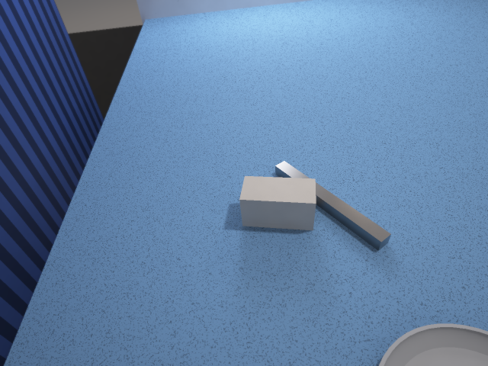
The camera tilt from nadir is 49 degrees.
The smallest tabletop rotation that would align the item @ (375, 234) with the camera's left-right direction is 54 degrees.
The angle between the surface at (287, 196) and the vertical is 90 degrees.
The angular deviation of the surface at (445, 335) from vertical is 50 degrees.
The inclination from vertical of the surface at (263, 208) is 0 degrees.
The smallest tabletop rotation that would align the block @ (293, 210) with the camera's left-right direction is 8 degrees.
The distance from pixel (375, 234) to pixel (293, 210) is 8 cm.
